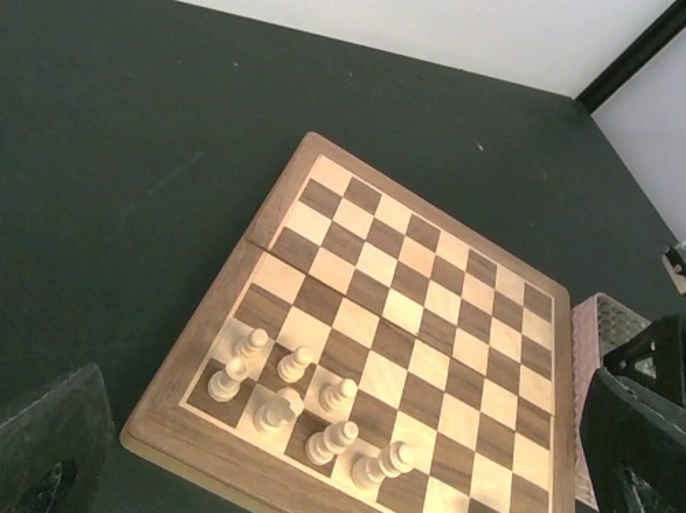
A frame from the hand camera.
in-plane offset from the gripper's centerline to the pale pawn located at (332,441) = left by 0.9 centimetres, then down by 15.7 centimetres
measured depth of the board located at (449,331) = 40.4 centimetres
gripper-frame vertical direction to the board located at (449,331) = down
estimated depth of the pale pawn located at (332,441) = 28.3 centimetres
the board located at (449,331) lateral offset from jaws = right by 7.4 centimetres
